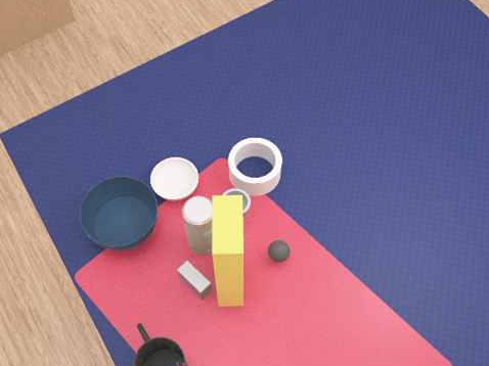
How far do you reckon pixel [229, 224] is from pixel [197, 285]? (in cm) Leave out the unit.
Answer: 20
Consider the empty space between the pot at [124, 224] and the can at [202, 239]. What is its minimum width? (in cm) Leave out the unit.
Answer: 6
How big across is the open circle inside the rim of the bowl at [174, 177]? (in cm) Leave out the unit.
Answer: 8
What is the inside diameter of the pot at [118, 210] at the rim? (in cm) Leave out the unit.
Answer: 14
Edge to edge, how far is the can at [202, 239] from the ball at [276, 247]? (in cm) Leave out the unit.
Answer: 9
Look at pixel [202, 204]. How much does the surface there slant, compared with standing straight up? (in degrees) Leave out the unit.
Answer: 89
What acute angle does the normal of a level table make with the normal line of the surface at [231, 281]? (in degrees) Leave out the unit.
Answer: 90
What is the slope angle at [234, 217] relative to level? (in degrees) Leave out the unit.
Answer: 0
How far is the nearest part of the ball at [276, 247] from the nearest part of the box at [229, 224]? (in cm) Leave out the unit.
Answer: 4
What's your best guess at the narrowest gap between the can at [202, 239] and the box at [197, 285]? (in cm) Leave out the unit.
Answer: 3
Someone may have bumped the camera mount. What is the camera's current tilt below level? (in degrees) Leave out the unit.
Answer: 61
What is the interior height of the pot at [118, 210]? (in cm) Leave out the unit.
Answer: 5
